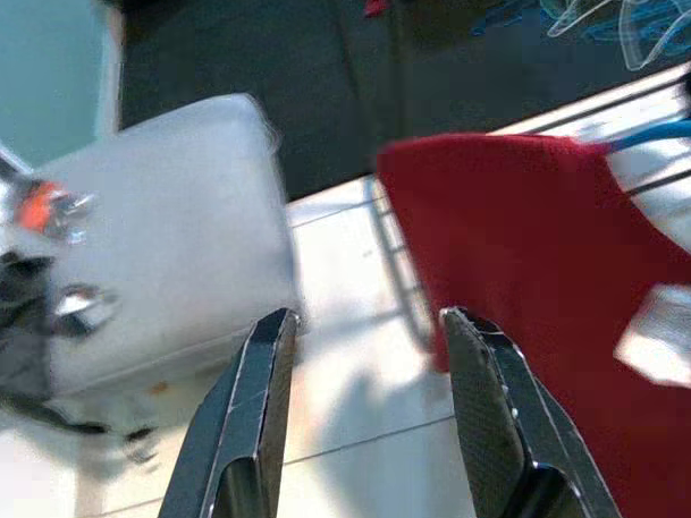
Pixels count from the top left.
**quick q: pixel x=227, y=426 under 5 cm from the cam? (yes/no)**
No.

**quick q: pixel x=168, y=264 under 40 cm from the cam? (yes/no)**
No.

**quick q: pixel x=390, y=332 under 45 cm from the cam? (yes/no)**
No.

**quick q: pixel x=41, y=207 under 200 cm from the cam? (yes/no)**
Yes.

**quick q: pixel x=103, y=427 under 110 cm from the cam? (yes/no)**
Yes.

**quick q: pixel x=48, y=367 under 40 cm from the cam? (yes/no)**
No.

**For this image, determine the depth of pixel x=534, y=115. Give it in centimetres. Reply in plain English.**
Roughly 125.9 cm.

